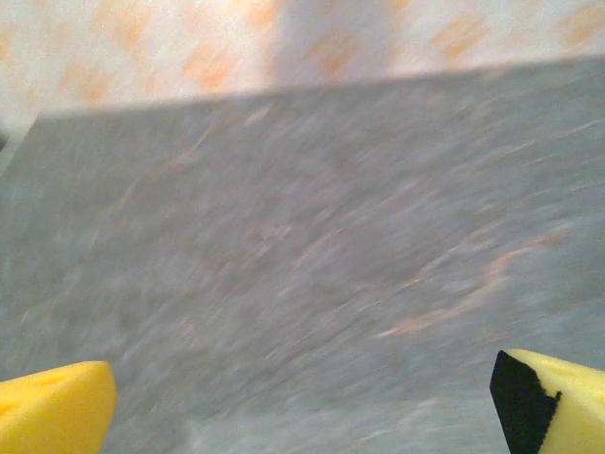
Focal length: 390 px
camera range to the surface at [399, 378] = 241 mm
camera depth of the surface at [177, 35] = 404 mm
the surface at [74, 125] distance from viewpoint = 445 mm
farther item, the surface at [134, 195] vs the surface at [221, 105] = The surface at [221, 105]
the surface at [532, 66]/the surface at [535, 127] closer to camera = The surface at [535, 127]
